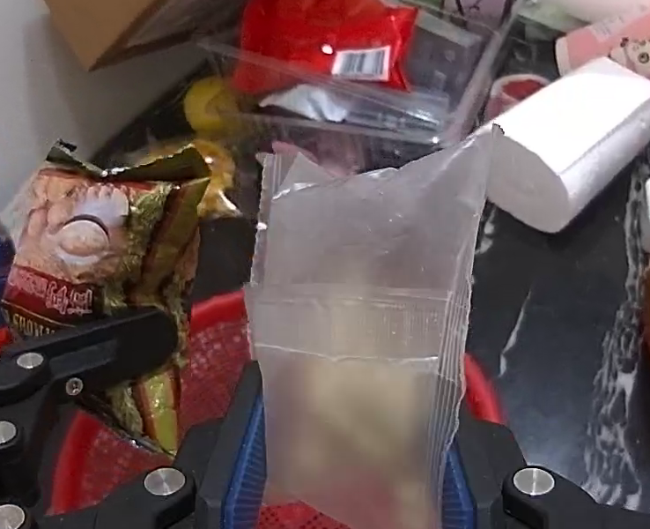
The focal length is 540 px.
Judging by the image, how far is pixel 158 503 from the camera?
0.074 meters

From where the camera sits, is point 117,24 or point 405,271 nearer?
point 405,271

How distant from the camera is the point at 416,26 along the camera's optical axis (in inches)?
14.31

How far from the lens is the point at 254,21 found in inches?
15.14

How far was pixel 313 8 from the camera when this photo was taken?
39.2 centimetres

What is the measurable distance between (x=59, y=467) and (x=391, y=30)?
34.1 cm

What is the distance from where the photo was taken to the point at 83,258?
0.136 m

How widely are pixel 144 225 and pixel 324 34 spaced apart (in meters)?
0.296

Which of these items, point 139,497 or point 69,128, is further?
point 69,128

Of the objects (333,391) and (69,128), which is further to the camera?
(69,128)

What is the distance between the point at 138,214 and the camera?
0.137 m

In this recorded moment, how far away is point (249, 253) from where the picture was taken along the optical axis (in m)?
0.354

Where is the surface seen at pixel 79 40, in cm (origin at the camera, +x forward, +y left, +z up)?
(35.6, 18.8, 16.6)

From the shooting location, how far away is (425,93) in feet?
1.154

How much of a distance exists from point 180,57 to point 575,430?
0.544 metres

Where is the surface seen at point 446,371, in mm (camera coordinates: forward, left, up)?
(86, -20, -18)

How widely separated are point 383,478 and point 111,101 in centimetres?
51.7
